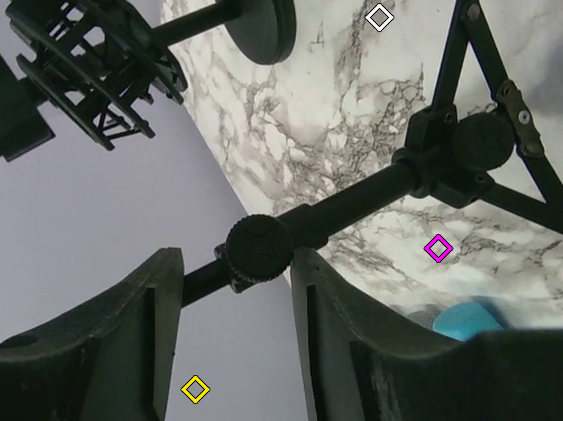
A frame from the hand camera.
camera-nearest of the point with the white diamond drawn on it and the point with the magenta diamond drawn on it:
The point with the white diamond drawn on it
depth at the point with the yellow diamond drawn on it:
0.719 m
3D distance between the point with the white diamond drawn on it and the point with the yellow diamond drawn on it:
0.649 m
